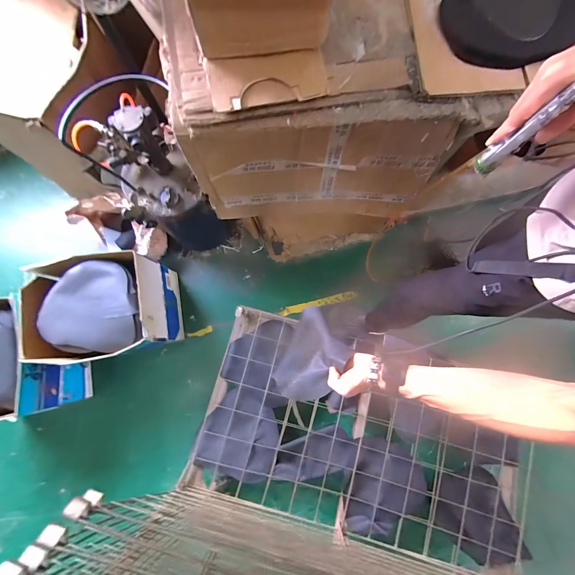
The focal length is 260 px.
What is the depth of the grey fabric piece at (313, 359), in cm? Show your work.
Opposite edges: (322, 314), (282, 395)
Real size ≈ 21.5 cm
Size in the image = sqrt((322 - 282)^2 + (395 - 314)^2) = 90 px
Distance from the camera = focal length * real size / size in the image = 260 * 21.5 / 90 = 62.1 cm
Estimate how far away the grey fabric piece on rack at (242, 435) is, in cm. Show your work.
Opposite edges: (253, 389), (224, 476)
Real size ≈ 36.3 cm
Size in the image = sqrt((253 - 224)^2 + (476 - 389)^2) = 92 px
Distance from the camera = focal length * real size / size in the image = 260 * 36.3 / 92 = 102.6 cm
